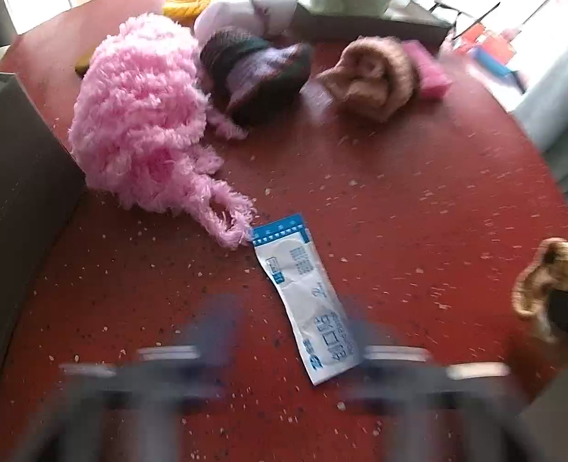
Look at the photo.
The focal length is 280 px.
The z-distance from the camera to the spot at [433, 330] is 15 centimetres.
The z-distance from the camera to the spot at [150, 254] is 16 centimetres.
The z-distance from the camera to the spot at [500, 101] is 29 centimetres.
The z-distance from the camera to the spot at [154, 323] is 14 centimetres.
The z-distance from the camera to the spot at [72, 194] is 14 centimetres.
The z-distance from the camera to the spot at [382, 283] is 16 centimetres.
